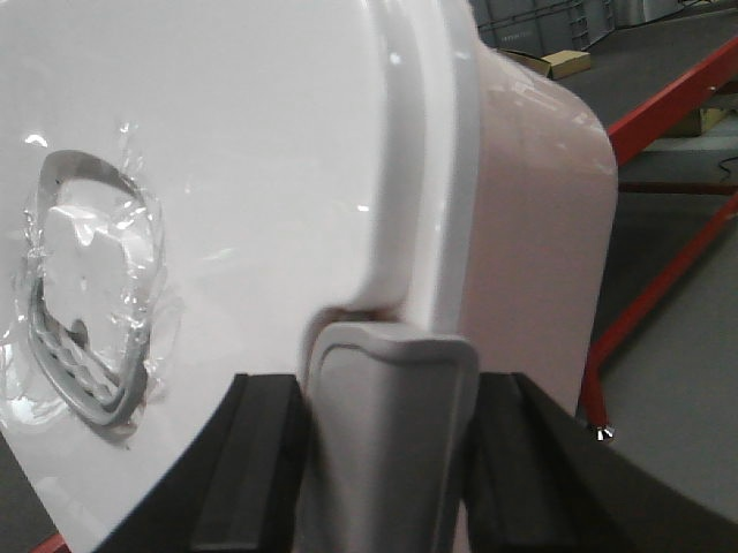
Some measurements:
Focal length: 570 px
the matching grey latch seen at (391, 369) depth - 9.7 cm
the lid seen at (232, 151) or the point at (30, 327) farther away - the point at (30, 327)
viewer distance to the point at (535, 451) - 8.8 cm
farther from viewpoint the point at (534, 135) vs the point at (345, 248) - the point at (534, 135)
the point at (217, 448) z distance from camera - 8.6 cm
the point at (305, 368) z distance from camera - 13.5 cm
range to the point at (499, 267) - 14.8 cm
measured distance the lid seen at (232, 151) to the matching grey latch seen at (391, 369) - 8.1 cm
